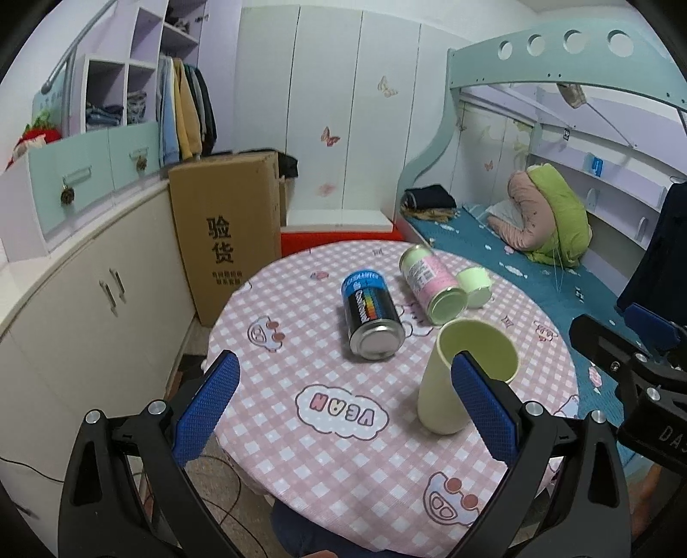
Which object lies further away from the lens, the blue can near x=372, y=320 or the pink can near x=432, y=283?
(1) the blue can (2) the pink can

(2) the pink can

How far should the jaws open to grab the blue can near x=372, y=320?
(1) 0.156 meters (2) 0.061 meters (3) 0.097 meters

(2) 0.061 meters

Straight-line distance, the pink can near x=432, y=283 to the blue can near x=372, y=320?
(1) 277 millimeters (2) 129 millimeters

(2) 129 millimeters

